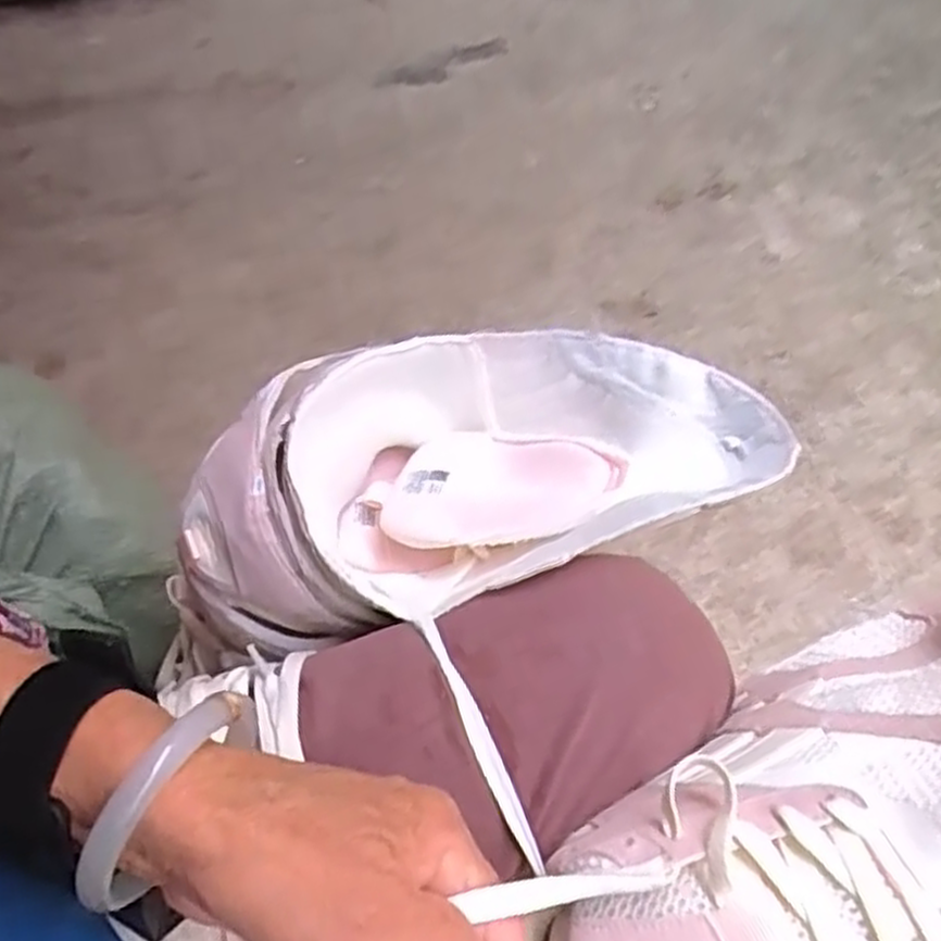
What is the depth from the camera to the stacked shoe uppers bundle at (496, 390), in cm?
43.3
